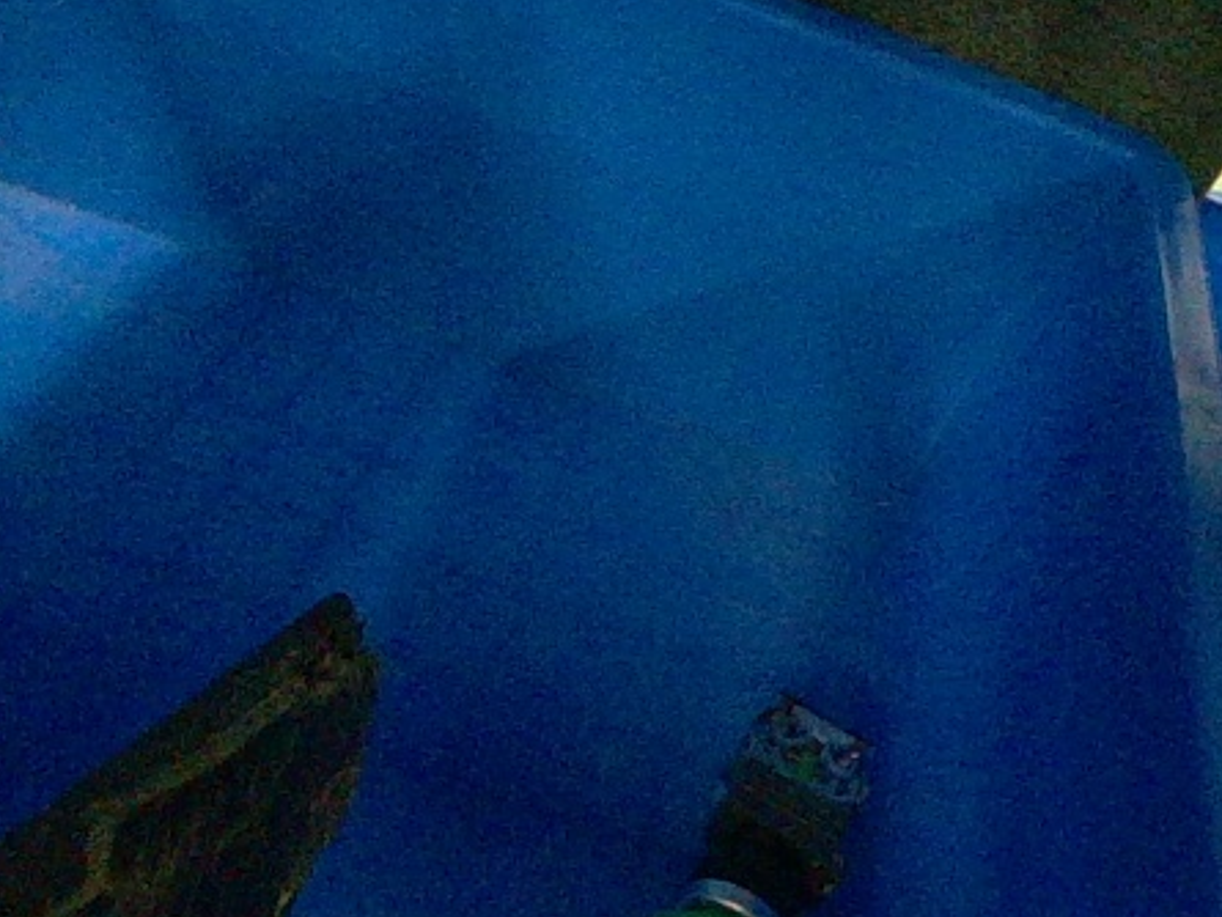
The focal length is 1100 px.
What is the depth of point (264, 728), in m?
0.080
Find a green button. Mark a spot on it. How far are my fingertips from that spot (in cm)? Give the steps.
Where the fingertips would meet: pixel (826, 628), depth ≈ 10.1 cm
Green button: pixel (762, 874), depth ≈ 27.2 cm
Forward = object depth − fingertip depth = 27.2 − 10.1 = 17.1 cm
Right of the fingertips ≈ -0.1 cm
Down from the fingertips ≈ 10.1 cm
Straight-line distance = √(forward² + right² + down²) = √(17.1² + (-0.1)² + 10.1²) = 19.9 cm
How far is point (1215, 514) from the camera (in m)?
0.207
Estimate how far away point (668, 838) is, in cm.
29.8
